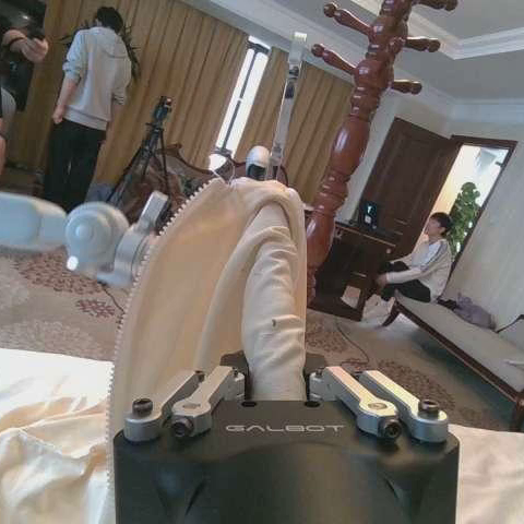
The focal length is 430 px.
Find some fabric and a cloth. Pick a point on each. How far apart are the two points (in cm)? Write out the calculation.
Fabric: at (75, 142), depth ≈ 333.7 cm
Cloth: at (430, 261), depth ≈ 385.1 cm
Offset in the image plane ≈ 313.8 cm
Depth offset = 385.1 − 333.7 = 51.4 cm
Distance = √(offset in the image plane² + depth offset²) = √(313.8² + 51.4²) = 318.0 cm
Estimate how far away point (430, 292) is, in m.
3.90
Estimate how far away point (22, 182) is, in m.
4.00
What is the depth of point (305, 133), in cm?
526.4
